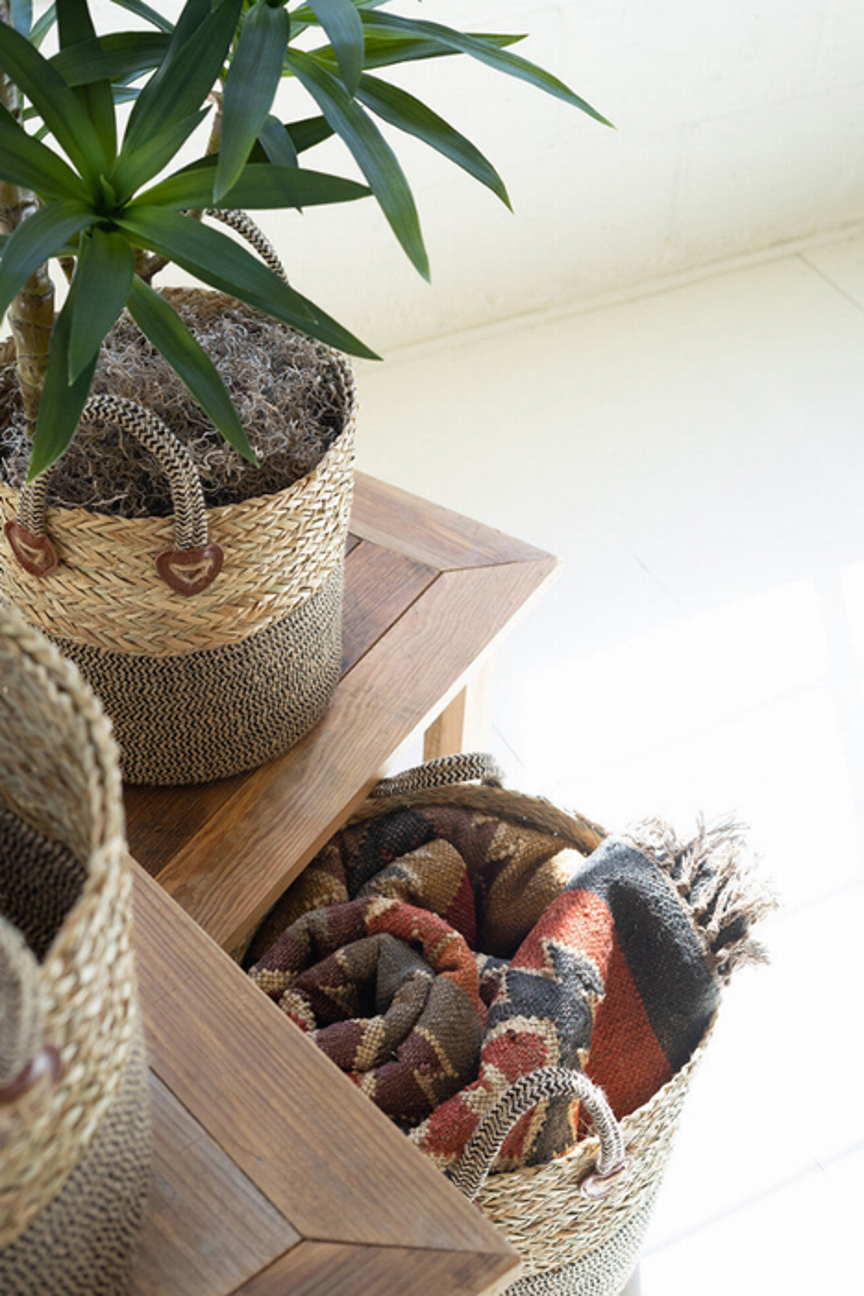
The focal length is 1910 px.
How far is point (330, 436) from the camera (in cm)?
129.7
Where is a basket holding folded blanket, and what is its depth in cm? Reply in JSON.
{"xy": [518, 998], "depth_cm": 131.5}
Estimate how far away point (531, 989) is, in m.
1.321
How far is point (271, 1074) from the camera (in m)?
0.964
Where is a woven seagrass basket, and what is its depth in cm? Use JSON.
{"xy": [578, 1187], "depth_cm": 128.6}
